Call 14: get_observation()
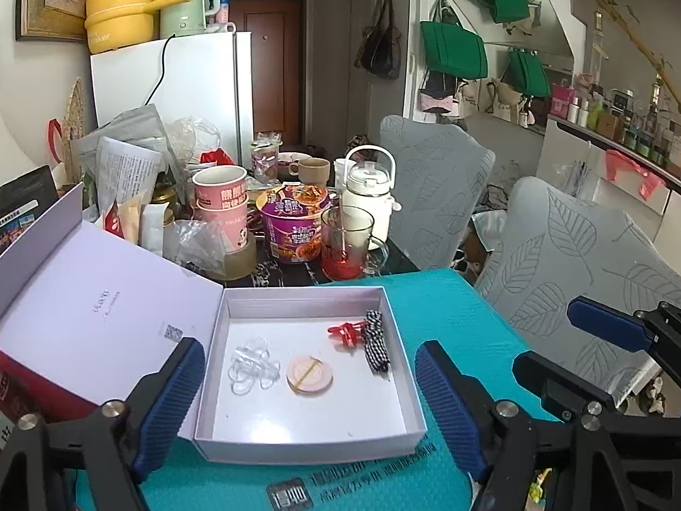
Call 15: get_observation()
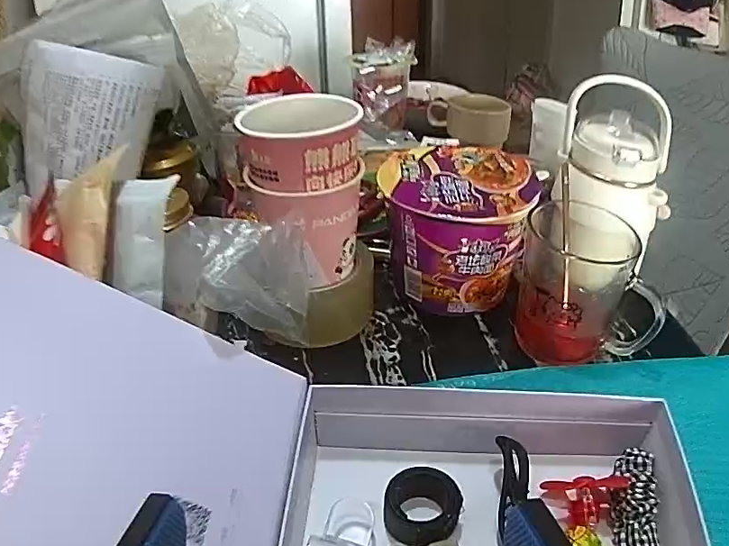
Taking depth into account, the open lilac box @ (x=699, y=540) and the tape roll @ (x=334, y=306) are 305 mm apart.
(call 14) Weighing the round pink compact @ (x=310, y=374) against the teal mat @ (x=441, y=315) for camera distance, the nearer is the round pink compact.
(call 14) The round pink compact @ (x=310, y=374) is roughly 55 mm across.
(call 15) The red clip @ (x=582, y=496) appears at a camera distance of 289 mm.
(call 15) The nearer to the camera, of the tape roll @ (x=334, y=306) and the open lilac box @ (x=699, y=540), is the open lilac box.
